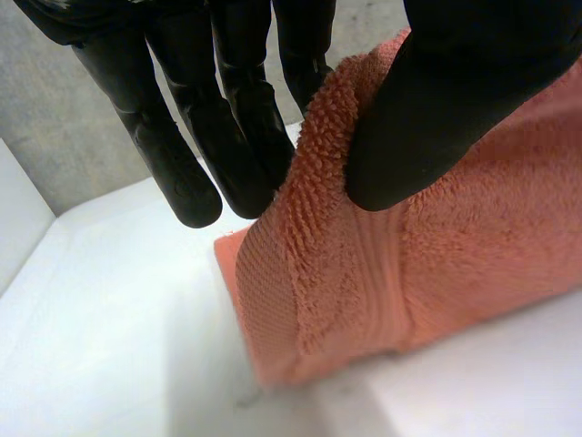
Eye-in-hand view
Taking 90 centimeters as the threshold, is the spot at column 17, row 55 beyond it from the camera? No.
Is the spot at column 222, row 387 nearer to the point the photo was taken from than the spot at column 124, row 161? Yes.
What's the range from the camera to the spot at column 18, row 335? Reply in plain English. Roughly 35.7 centimeters from the viewpoint.
